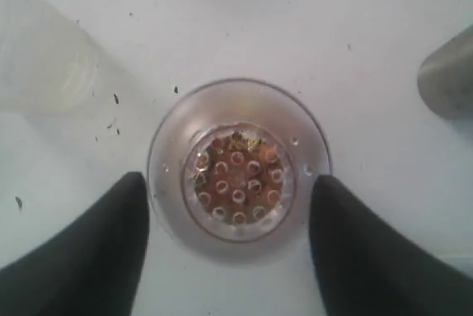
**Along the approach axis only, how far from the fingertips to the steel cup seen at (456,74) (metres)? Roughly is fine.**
Approximately 0.16 metres.

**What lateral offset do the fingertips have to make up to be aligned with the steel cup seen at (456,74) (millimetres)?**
Roughly 155 millimetres right.

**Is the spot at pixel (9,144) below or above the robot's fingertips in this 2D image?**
The spot at pixel (9,144) appears above the robot's fingertips in the 2D image.

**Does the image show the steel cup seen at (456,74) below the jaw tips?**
No.

